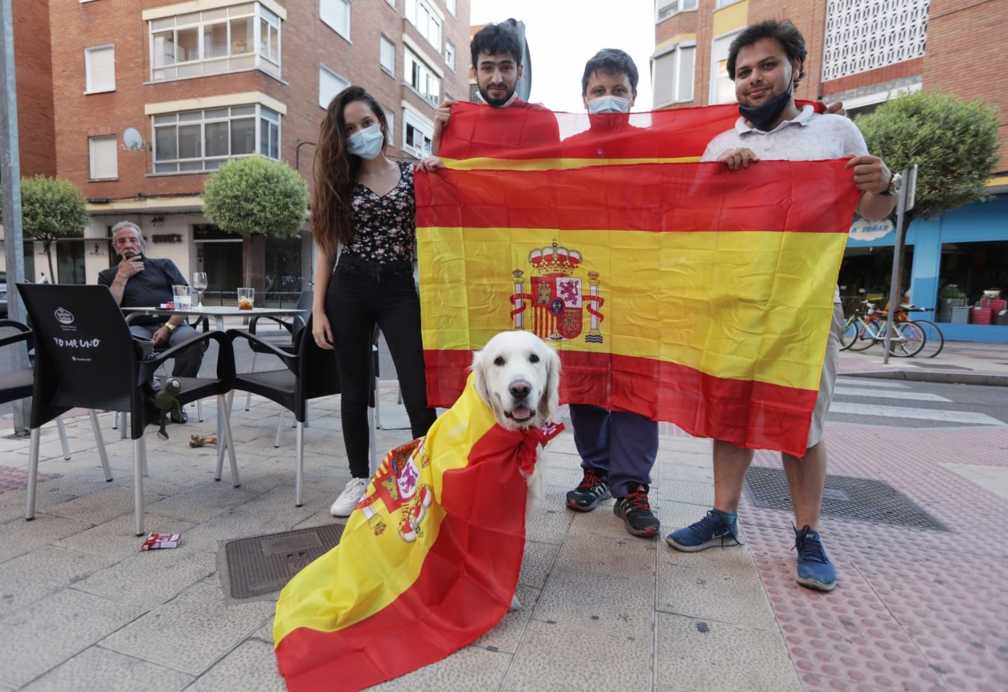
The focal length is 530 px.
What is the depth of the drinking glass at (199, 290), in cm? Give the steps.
Edge pixels: (199, 271), (199, 306)
Physical size ~ 33.1 cm
Apparent size = 306 - 271 = 35 px
Depth = focal length * physical size / apparent size = 530 * 33.1 / 35 = 501.2 cm
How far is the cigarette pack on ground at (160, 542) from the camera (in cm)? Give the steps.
Edge pixels: (143, 542), (180, 539)
Physical size ~ 17.8 cm
Apparent size = sqrt((180 - 143)**2 + (542 - 539)**2) = 37 px
Depth = focal length * physical size / apparent size = 530 * 17.8 / 37 = 255.0 cm
